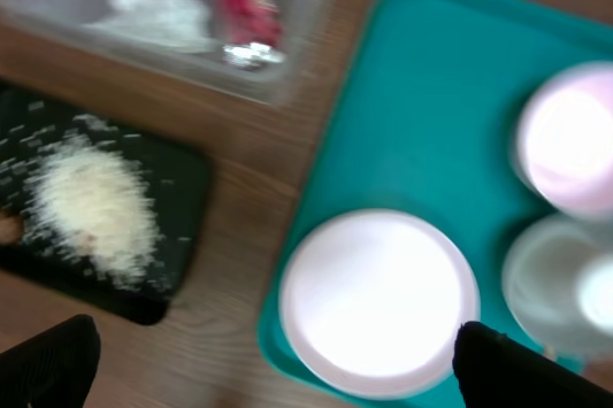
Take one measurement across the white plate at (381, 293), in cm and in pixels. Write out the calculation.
Actual size: about 19.2 cm
Opposite edges: (333, 386), (420, 220)
Apparent size = sqrt((420 - 333)^2 + (386 - 220)^2) = 187 px
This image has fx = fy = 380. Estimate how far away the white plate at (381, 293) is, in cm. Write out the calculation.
Depth = focal length * actual size / apparent size = 380 * 19.2 / 187 = 39.0 cm
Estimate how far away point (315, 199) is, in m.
0.376
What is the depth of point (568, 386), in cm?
6.2
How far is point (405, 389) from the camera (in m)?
0.377
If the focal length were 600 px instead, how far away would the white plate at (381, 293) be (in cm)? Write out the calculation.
Depth = focal length * actual size / apparent size = 600 * 19.2 / 187 = 61.6 cm
